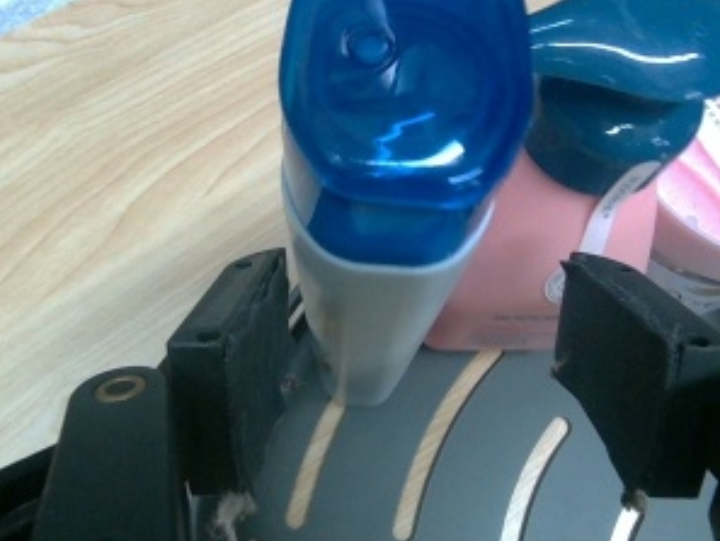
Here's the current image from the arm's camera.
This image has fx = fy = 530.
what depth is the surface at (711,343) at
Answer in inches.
approx. 2.8 inches
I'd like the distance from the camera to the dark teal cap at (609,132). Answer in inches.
approx. 4.2 inches
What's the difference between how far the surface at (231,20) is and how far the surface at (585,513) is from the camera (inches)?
approx. 3.5 inches
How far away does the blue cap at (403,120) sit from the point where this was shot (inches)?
approx. 3.3 inches
